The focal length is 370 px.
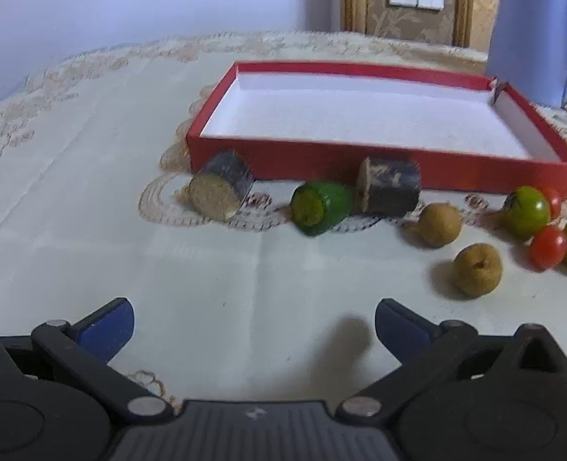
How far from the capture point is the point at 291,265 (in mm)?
197

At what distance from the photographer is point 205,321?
0.550ft

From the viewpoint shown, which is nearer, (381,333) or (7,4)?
(381,333)

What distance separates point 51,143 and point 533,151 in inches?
19.23

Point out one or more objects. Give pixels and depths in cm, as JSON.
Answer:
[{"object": "blue kettle", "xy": [546, 24], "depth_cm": 34.7}, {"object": "red tray", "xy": [314, 159], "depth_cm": 23.9}]

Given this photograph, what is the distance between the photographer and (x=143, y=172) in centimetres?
27.0

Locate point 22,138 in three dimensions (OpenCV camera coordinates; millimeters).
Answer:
(-302, -105, 338)

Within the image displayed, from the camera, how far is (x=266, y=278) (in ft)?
0.62

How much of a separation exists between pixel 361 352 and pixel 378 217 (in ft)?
0.33

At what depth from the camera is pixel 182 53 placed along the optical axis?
1.789 feet

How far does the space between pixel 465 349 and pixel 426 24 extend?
1041 millimetres

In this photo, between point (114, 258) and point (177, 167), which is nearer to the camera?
point (114, 258)

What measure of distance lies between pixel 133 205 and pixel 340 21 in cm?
83.4

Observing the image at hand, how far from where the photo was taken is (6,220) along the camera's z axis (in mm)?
224

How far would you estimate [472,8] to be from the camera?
2.691ft

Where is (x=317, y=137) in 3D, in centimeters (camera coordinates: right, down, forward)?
(2.9, -7.9, 30.3)

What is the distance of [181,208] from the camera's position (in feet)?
0.77

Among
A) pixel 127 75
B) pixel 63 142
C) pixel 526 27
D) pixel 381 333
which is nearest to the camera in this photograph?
pixel 381 333
